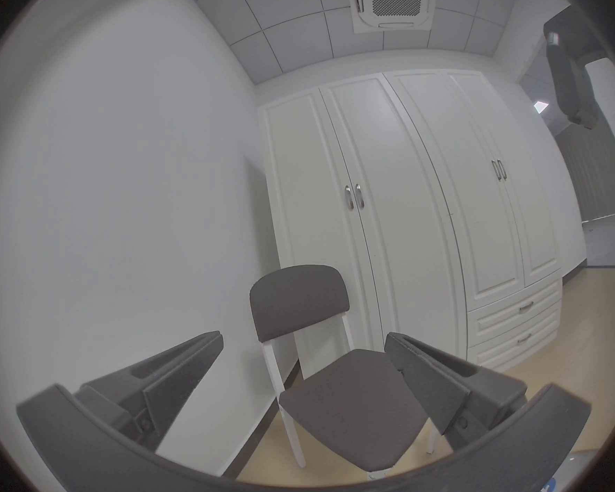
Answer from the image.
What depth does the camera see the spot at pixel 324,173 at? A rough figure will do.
I'd say 79 centimeters.

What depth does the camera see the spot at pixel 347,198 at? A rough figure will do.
I'd say 76 centimeters.

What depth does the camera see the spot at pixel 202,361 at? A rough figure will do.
I'd say 7 centimeters.

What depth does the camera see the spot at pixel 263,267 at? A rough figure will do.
I'd say 109 centimeters.

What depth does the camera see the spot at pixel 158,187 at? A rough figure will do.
I'd say 49 centimeters.

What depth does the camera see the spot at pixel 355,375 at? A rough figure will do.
I'd say 46 centimeters.

